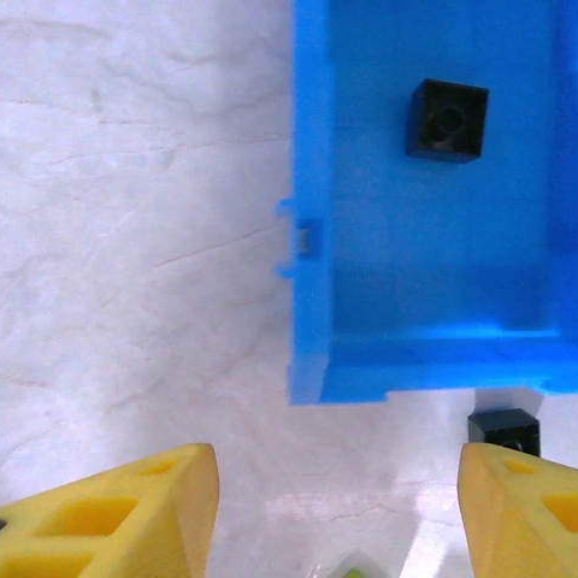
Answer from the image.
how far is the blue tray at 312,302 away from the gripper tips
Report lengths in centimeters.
5.0
